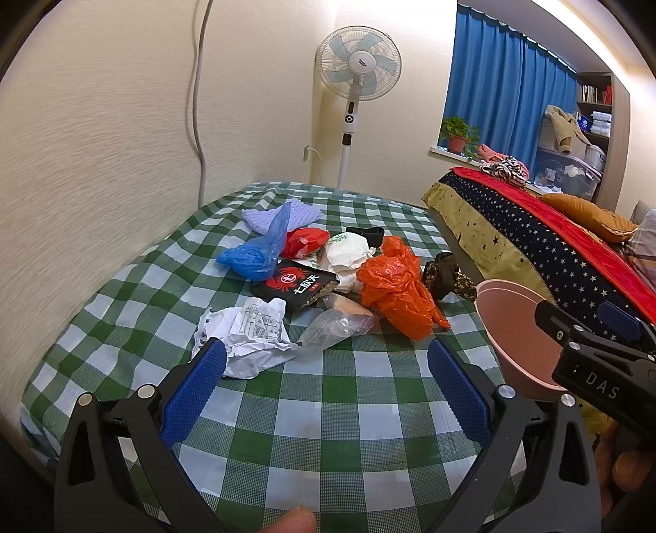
<question>Please report the distance between the lens and the surface at column 315, row 132. [cm]</question>
<answer>around 142 cm</answer>
<question>Please report the distance between the lens and the surface at column 340, row 199. [cm]</question>
<answer>around 59 cm</answer>
<question>Please report the distance between the lens and the surface at column 303, row 476. [cm]</question>
<answer>around 12 cm</answer>
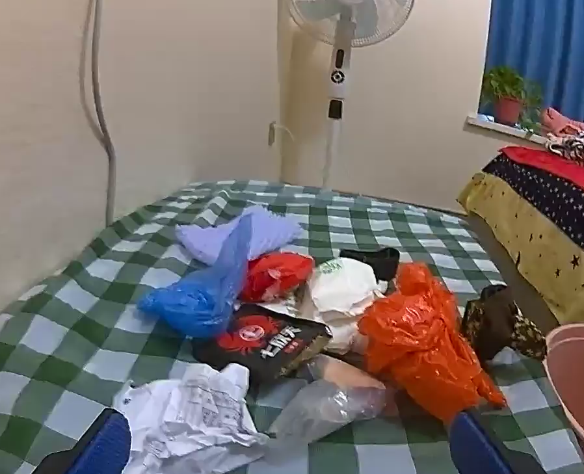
<question>Please report the distance between the lens and the surface at column 379, row 97. [cm]</question>
<answer>around 154 cm</answer>
<question>Please report the distance between the lens and the surface at column 476, row 10. [cm]</question>
<answer>around 134 cm</answer>
<question>Please report the distance between the lens and the surface at column 326, row 392. [cm]</question>
<answer>around 20 cm</answer>
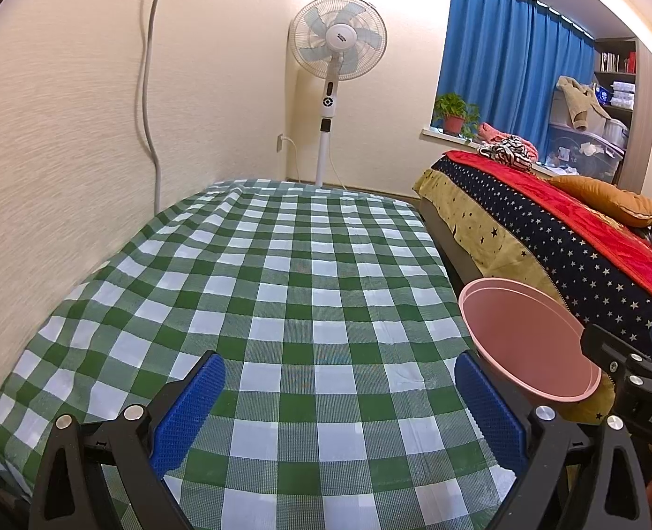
<question>Please report the distance between the lens and the surface at column 537, row 112. [cm]</question>
<answer>around 175 cm</answer>
<question>Please report the distance between the lens and the surface at column 304, row 470. [cm]</question>
<answer>around 15 cm</answer>
<question>Please report the distance between the lens and the surface at column 394, row 338. [cm]</question>
<answer>around 27 cm</answer>
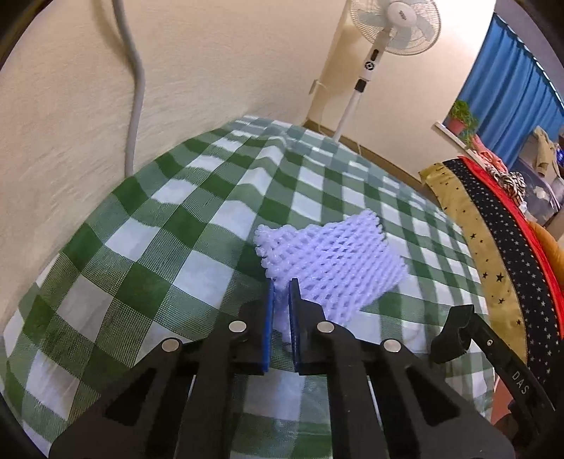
<question>Please report the distance between the lens and the surface at column 441, row 297. [cm]</question>
<answer>around 19 cm</answer>
<question>Please report the distance between the lens and the surface at column 287, row 174. [cm]</question>
<answer>around 24 cm</answer>
<question>Please report the distance between the lens and the surface at column 361, row 326. [cm]</question>
<answer>around 15 cm</answer>
